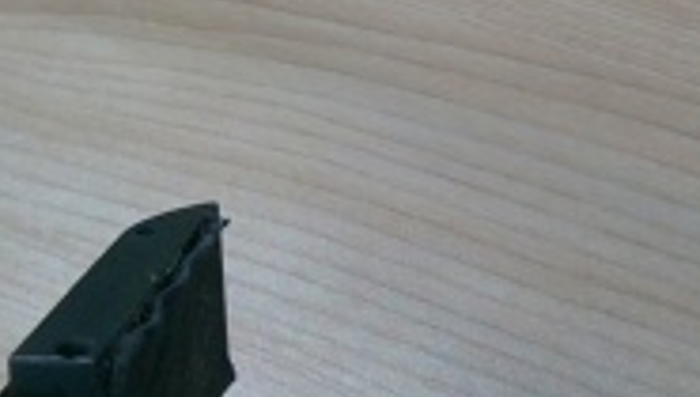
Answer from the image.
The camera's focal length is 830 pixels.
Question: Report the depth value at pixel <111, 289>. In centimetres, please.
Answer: 8.0 cm

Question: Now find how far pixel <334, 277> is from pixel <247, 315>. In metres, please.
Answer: 0.018 m

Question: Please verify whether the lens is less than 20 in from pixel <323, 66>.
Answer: Yes

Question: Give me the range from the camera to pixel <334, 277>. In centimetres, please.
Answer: 16.1 cm

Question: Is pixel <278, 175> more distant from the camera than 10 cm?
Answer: Yes

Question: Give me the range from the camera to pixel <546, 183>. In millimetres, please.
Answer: 165 mm

